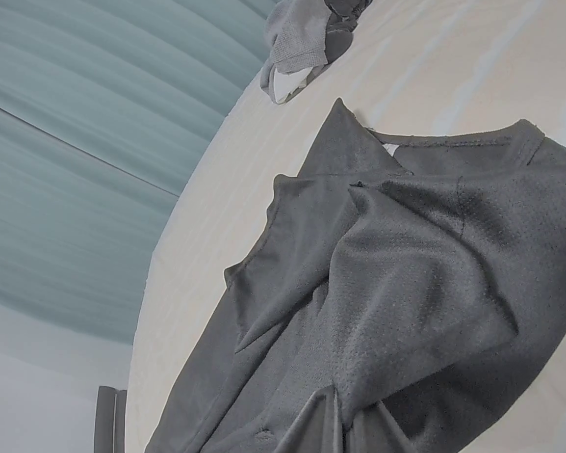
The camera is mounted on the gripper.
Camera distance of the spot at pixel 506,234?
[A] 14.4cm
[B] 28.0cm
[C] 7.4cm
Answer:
[C] 7.4cm
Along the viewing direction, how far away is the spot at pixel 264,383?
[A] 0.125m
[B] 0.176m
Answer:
[B] 0.176m
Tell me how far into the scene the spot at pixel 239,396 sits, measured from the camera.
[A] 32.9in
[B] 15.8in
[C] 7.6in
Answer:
[C] 7.6in
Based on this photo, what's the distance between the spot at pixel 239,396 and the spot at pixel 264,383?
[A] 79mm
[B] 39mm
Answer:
[B] 39mm
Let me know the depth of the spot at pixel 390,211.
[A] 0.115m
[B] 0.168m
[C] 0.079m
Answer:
[A] 0.115m
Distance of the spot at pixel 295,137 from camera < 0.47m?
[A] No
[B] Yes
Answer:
[B] Yes
